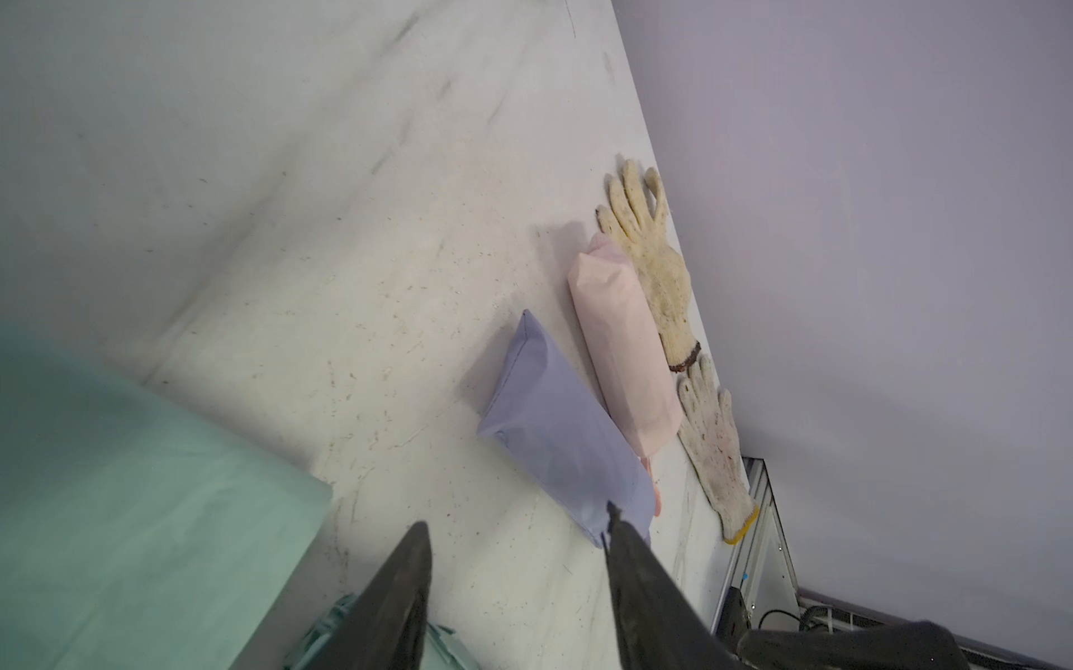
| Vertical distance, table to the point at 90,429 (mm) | 16 |
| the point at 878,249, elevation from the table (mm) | 180 |
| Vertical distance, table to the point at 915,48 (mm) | 228 |
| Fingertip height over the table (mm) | 121 |
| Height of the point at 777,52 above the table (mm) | 128 |
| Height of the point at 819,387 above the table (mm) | 99 |
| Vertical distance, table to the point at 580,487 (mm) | 36 |
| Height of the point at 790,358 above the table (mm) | 73 |
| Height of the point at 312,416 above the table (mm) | 0 |
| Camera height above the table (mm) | 194 |
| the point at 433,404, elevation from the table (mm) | 0 |
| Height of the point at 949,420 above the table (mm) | 215 |
